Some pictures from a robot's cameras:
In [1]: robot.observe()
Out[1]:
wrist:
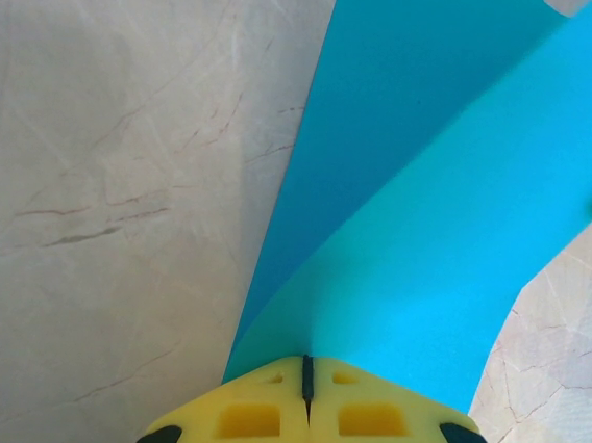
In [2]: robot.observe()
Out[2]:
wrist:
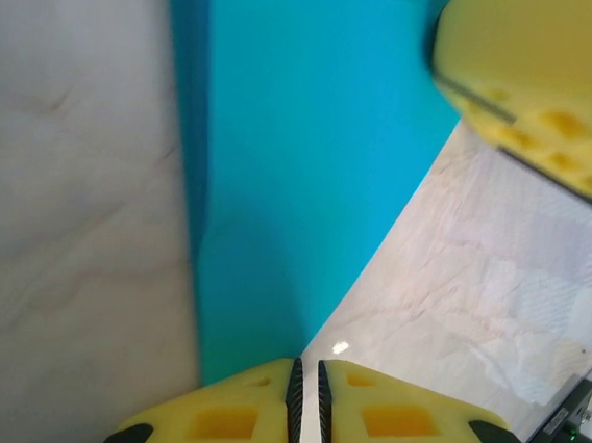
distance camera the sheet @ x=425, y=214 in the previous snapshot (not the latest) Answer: 10.2cm
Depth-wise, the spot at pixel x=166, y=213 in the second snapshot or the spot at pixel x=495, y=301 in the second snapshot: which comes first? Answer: the spot at pixel x=166, y=213 in the second snapshot
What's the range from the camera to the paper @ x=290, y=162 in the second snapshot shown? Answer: 7.5cm
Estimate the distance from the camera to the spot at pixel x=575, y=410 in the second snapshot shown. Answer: 35.3cm
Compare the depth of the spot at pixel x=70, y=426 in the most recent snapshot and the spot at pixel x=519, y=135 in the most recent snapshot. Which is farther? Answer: the spot at pixel x=519, y=135 in the most recent snapshot
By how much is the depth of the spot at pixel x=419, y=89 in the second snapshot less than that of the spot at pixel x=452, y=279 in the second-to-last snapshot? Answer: 2.2cm
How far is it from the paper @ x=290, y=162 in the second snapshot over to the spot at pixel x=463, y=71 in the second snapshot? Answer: 4.0cm
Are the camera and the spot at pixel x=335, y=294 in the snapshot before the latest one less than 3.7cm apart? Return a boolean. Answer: false
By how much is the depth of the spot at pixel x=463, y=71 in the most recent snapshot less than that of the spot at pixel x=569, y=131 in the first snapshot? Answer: 4.7cm
